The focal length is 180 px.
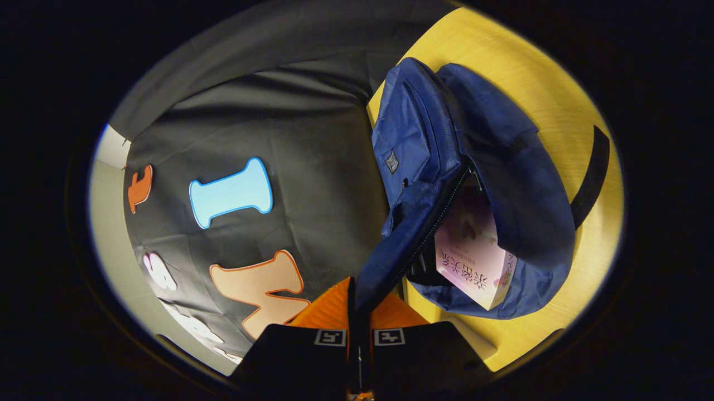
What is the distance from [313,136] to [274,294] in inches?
22.02

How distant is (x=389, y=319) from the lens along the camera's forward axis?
0.078 metres

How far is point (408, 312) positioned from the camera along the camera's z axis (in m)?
0.082

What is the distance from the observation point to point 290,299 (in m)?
0.450

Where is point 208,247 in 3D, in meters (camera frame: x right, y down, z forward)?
(-0.489, 0.158, 0.415)

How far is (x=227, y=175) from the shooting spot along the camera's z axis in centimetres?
44.2

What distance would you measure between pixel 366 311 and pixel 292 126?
22.26 inches

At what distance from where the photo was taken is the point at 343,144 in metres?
0.509

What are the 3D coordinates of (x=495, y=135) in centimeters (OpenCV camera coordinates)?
(15.1, -8.8, 13.9)

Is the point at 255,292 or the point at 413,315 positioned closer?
the point at 413,315

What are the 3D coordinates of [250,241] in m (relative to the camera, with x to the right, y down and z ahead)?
(-0.315, 0.123, 0.444)

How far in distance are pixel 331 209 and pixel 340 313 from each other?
1.395 feet

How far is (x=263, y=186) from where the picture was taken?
46.2 cm

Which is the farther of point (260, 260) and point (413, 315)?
point (260, 260)

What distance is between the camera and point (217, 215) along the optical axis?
42.9 centimetres

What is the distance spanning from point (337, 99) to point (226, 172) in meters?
0.455

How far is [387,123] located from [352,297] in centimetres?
30.4

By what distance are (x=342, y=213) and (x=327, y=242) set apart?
0.349 feet

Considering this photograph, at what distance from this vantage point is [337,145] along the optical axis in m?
0.505

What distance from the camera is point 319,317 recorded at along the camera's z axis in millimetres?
78
